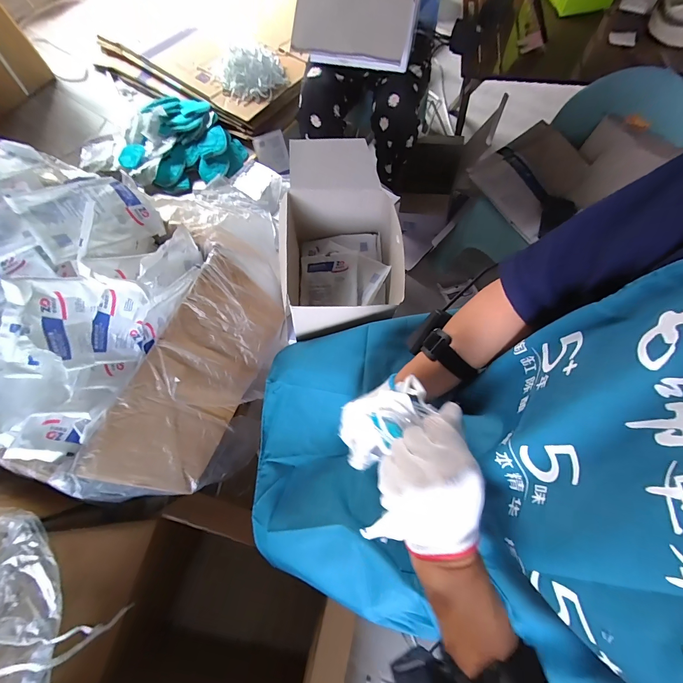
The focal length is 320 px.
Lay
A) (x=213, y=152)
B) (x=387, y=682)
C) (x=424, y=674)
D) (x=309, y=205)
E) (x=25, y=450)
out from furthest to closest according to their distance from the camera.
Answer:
(x=213, y=152) → (x=387, y=682) → (x=309, y=205) → (x=25, y=450) → (x=424, y=674)

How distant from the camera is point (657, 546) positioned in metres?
0.167

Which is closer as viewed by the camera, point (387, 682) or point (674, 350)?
point (674, 350)

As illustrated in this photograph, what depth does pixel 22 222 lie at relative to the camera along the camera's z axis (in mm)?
486

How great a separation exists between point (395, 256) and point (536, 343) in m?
0.409

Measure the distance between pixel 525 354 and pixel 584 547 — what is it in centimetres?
16.8

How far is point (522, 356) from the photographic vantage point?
32.5cm

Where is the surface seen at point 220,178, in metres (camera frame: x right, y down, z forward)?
(-0.456, -0.614, 1.187)

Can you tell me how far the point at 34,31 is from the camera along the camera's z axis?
5.170 ft

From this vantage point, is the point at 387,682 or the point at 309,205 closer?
the point at 309,205

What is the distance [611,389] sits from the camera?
0.689 feet

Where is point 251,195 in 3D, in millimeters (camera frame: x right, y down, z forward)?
(-340, -549, 1186)

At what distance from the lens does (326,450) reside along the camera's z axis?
1.766ft

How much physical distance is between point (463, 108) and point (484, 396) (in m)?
1.432

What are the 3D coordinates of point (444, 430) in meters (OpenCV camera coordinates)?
(0.088, 0.076, 0.269)

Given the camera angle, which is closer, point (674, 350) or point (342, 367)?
point (674, 350)

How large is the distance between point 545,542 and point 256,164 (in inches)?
54.17

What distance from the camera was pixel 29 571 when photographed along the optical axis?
40.5cm

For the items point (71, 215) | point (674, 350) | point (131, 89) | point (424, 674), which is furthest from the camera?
point (131, 89)

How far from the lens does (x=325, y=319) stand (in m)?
0.562

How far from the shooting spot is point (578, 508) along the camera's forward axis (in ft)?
0.737

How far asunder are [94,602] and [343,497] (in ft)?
1.351

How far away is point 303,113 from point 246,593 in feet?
4.226
